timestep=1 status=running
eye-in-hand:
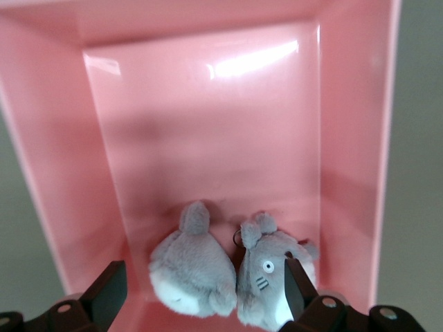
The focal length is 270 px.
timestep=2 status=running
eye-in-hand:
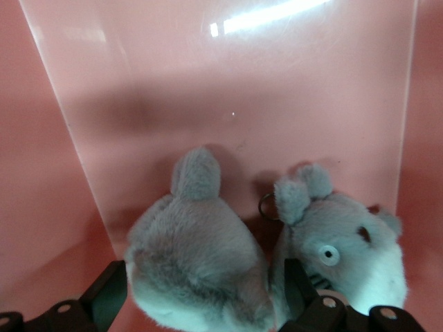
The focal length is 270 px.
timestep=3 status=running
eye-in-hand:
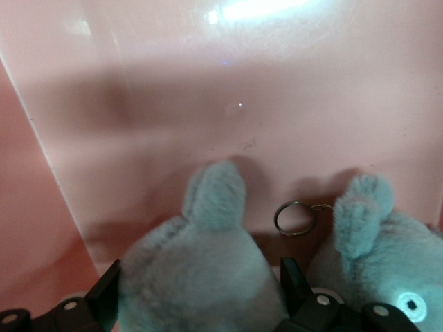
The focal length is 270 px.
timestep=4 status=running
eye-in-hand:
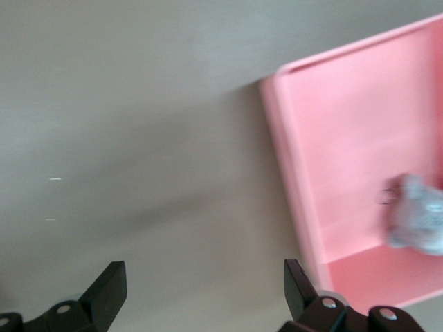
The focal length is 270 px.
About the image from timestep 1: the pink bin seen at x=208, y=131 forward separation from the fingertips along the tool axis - 11.1 cm
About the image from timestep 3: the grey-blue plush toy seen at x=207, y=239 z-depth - 12.0 cm
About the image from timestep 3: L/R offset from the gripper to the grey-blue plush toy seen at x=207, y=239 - Right by 0.3 cm
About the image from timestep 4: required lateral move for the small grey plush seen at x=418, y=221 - Right
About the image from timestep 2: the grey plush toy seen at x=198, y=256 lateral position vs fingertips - Left by 0.2 cm
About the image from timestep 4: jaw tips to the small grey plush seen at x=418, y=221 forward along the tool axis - 17.4 cm
